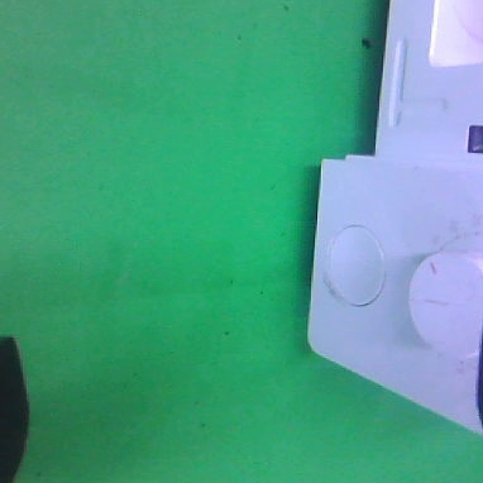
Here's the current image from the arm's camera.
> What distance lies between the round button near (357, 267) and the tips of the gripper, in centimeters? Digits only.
15.6
